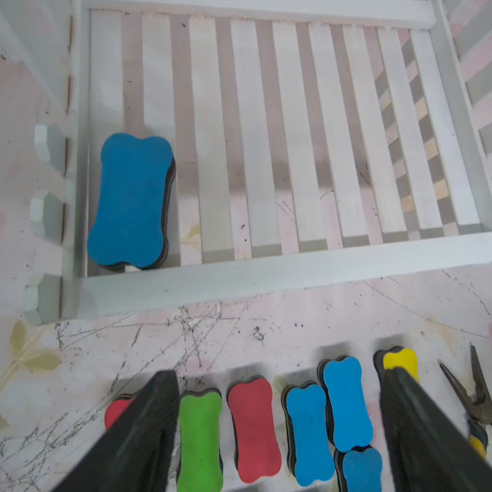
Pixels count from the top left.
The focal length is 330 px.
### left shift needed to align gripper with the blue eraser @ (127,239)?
Yes

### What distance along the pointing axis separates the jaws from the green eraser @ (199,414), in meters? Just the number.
0.110

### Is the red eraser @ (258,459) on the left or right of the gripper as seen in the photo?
left

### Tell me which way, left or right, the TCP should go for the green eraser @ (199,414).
left

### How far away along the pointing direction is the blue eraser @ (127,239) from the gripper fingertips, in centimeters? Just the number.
8.6

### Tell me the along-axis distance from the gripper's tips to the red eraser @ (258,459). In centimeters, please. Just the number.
9.6

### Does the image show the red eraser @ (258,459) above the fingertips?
No

